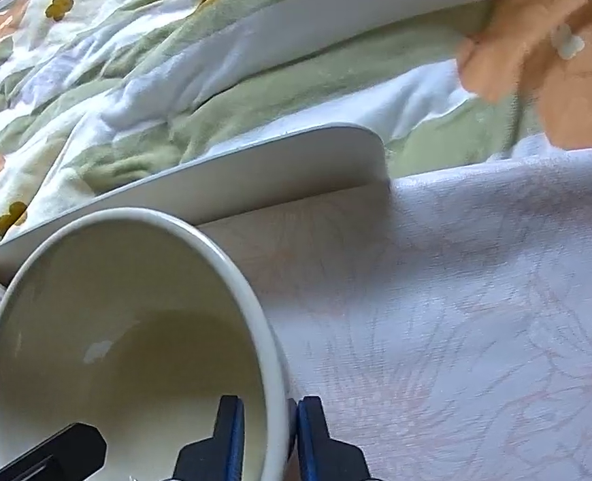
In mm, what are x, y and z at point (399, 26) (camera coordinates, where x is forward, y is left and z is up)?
(394, -111, 231)

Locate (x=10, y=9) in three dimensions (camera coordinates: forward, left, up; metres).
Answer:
(0.706, 0.647, 0.586)

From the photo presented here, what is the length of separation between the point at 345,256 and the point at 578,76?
0.36 meters

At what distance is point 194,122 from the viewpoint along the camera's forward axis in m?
0.42

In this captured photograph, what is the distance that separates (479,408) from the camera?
0.12 m

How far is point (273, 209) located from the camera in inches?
6.15

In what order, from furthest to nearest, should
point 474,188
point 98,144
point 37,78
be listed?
1. point 37,78
2. point 98,144
3. point 474,188

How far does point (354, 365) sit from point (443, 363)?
30 millimetres

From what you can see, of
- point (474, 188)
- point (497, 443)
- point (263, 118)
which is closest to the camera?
point (497, 443)

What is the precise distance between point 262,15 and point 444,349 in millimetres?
377

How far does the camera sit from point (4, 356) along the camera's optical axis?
119 millimetres

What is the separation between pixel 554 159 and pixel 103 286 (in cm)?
16.7

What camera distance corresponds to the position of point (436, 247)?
13.6 cm

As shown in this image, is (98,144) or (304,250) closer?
(304,250)

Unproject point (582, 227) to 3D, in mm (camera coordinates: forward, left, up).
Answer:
(123, -101, 9)

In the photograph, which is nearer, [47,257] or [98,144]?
[47,257]

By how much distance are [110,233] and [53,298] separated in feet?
0.12

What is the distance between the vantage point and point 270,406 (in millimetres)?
85

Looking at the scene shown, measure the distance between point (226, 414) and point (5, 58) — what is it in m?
0.88

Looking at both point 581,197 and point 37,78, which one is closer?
point 581,197

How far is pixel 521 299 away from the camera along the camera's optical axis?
0.12m

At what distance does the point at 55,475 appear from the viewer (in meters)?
0.10

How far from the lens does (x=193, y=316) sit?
142mm
